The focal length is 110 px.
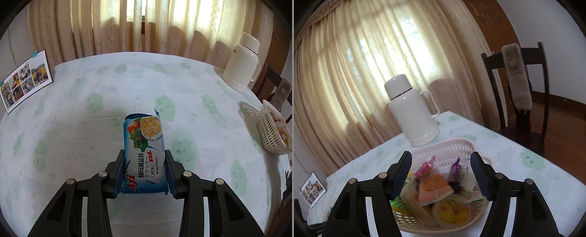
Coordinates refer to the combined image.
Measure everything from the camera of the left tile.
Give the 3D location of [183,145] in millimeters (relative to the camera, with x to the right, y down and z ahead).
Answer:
(61, 36, 171)

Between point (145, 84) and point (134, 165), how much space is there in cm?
22.5

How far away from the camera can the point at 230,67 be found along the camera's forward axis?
0.987ft

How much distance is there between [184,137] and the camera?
18.1 centimetres

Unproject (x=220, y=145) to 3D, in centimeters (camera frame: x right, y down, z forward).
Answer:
(13.9, 4.1, 17.2)

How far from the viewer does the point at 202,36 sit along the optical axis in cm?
60.9

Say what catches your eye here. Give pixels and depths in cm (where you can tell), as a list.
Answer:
- blue soda biscuit pack [144, 151]: 10.1 cm
- basket [270, 135]
- photo board [24, 80]
- jug [241, 62]

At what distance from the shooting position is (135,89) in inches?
10.11

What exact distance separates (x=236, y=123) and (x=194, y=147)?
15.3cm

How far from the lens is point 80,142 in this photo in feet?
0.535

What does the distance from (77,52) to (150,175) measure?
98.5cm

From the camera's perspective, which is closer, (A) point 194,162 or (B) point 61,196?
(B) point 61,196

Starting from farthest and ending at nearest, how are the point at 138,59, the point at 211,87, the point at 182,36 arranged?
the point at 182,36, the point at 138,59, the point at 211,87

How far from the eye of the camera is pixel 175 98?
245mm

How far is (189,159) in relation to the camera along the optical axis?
0.157 metres

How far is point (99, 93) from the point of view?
9.61 inches

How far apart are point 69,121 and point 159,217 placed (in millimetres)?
226

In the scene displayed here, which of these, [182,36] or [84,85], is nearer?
[84,85]
